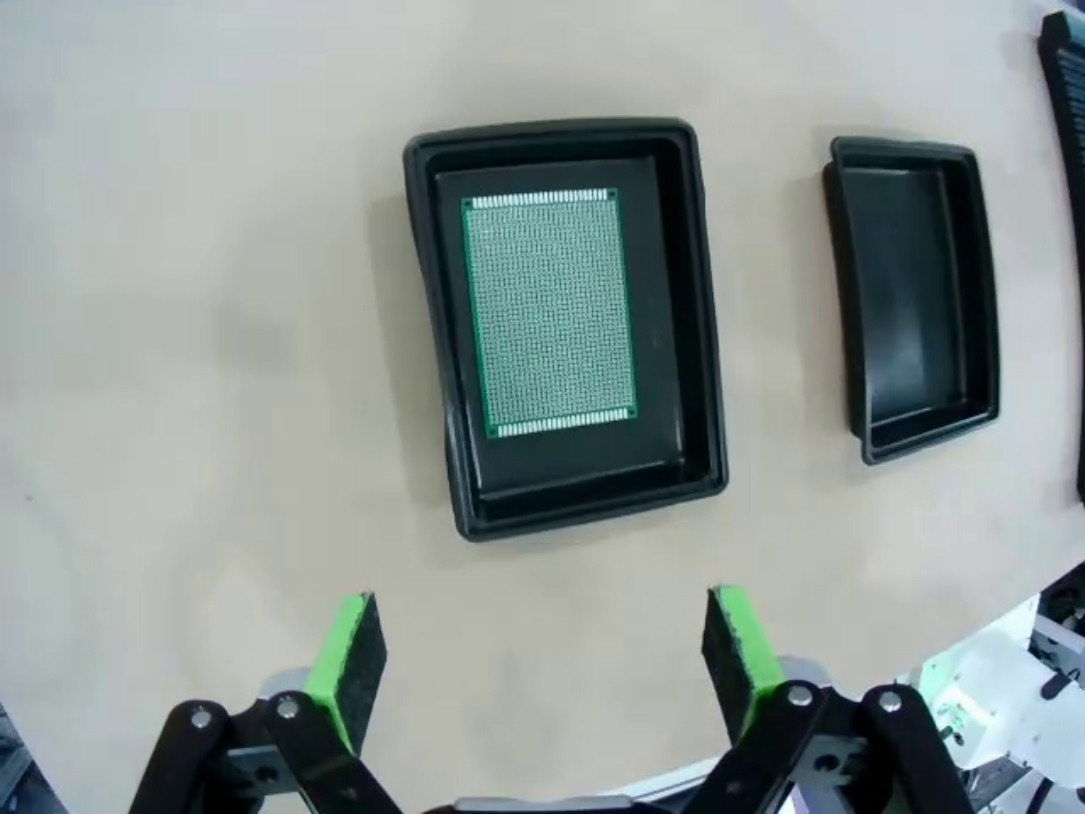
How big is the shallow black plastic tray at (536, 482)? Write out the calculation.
Actual size ≈ 18.8 cm
Edge pixels: (545, 122), (601, 517)
Apparent size = √((601 - 545)² + (517 - 122)²) = 399 px
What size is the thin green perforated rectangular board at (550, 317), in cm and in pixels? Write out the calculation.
Actual size ≈ 12.0 cm
Edge pixels: (538, 192), (562, 428)
Apparent size = √((562 - 538)² + (428 - 192)²) = 237 px
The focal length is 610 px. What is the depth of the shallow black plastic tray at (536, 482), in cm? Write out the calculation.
Distance = focal length · actual size / apparent size = 610 · 18.8 / 399 = 28.7 cm
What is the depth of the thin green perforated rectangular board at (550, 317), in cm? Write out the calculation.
Distance = focal length · actual size / apparent size = 610 · 12.0 / 237 = 30.9 cm
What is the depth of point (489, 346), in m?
0.296
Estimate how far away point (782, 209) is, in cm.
31.7
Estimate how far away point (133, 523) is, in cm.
27.4
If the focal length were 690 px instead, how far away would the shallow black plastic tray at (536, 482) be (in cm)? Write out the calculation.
Distance = focal length · actual size / apparent size = 690 · 18.8 / 399 = 32.5 cm
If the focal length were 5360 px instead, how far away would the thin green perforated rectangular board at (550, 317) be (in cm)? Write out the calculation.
Distance = focal length · actual size / apparent size = 5360 · 12.0 / 237 = 271.4 cm
